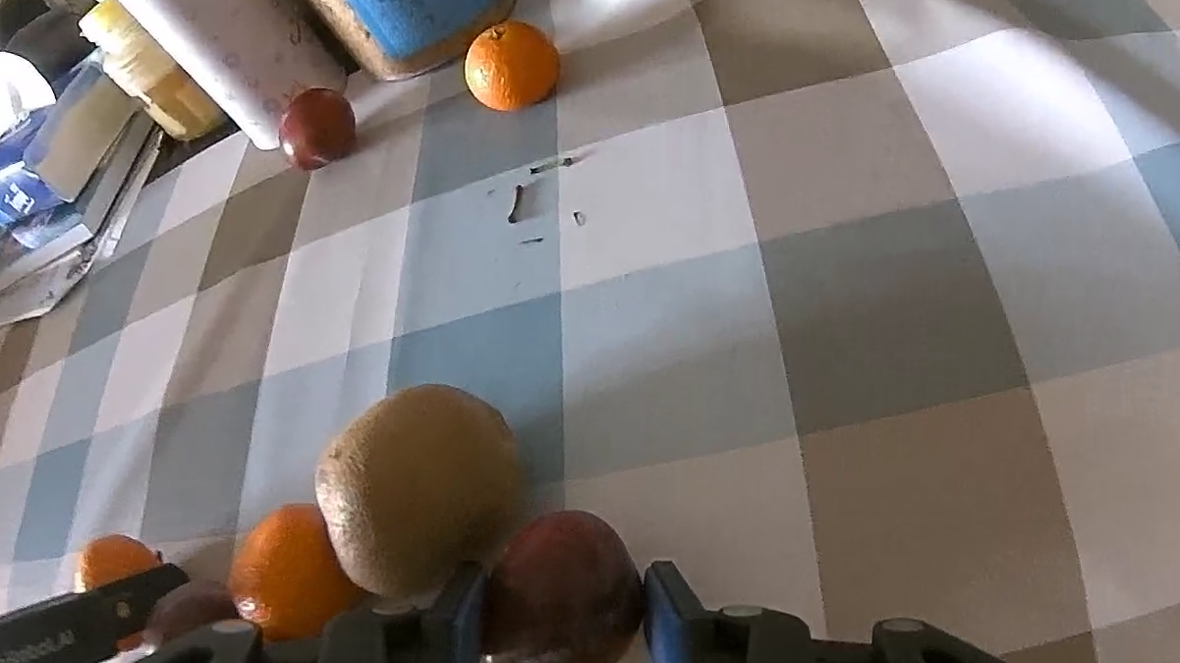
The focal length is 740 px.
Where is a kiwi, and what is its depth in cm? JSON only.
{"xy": [421, 484], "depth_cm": 17.0}
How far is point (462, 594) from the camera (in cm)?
11.7
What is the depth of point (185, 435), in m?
0.280
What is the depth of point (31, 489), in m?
0.323
